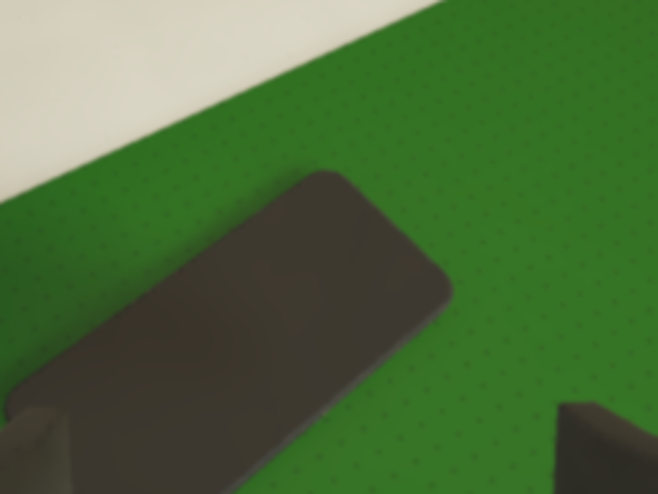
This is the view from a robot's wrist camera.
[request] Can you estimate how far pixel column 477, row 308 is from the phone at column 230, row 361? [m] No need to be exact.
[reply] 0.09 m
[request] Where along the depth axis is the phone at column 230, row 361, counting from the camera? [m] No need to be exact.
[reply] 0.23 m
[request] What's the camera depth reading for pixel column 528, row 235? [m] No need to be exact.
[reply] 0.28 m
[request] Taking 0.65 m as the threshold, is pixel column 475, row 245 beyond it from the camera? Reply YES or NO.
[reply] NO
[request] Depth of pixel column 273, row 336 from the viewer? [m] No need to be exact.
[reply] 0.24 m
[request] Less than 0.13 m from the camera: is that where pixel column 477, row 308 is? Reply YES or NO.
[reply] NO
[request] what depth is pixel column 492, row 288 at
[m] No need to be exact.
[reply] 0.27 m
